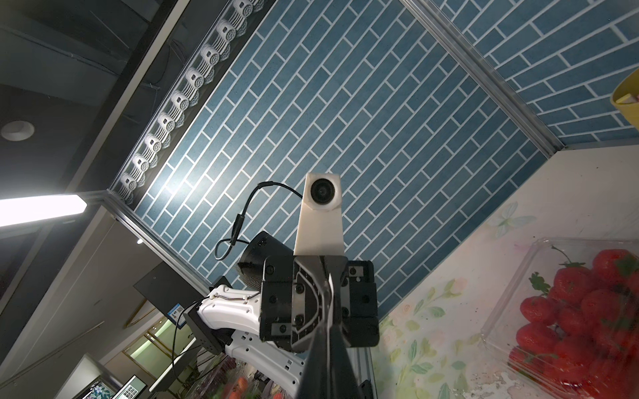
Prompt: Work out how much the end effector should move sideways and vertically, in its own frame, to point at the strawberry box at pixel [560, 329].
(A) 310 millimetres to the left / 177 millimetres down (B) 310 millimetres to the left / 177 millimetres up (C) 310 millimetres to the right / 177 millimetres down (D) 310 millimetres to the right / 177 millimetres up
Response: (C) 310 millimetres to the right / 177 millimetres down

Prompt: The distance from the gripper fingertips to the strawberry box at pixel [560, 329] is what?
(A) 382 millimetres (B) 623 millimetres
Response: (A) 382 millimetres

